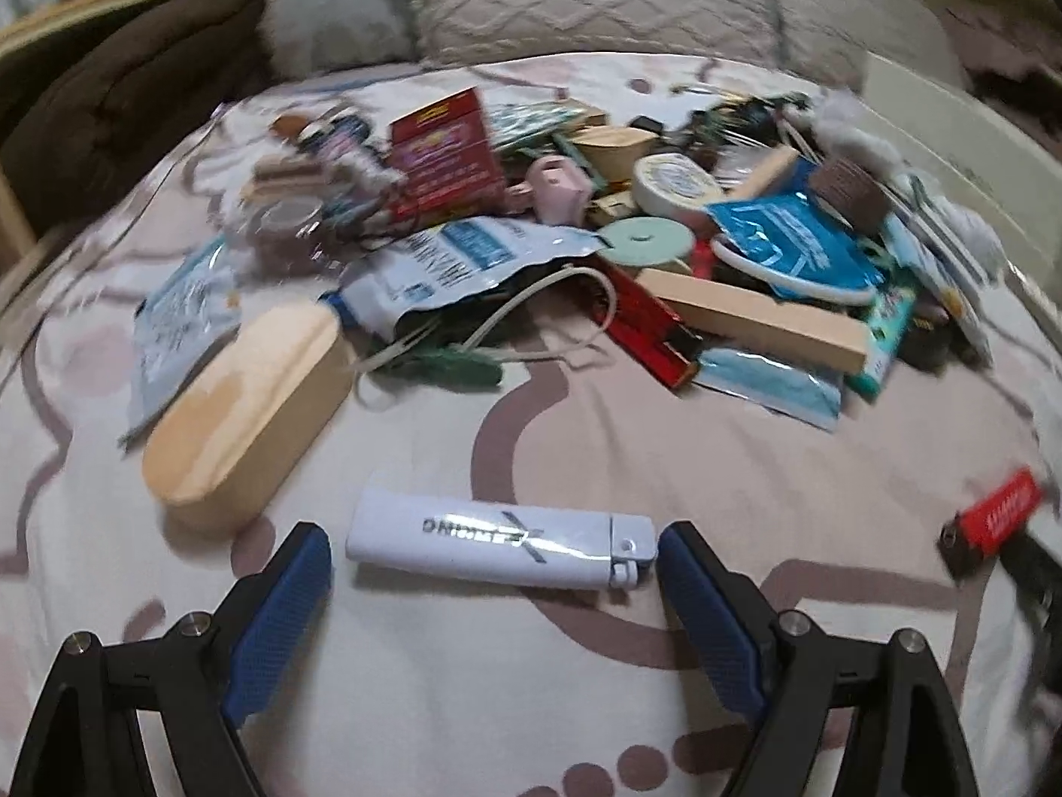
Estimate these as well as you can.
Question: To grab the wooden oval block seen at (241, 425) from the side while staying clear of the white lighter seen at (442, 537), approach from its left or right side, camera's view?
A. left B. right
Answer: A. left

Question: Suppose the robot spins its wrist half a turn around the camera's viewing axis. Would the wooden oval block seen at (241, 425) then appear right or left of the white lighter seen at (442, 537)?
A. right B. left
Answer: A. right

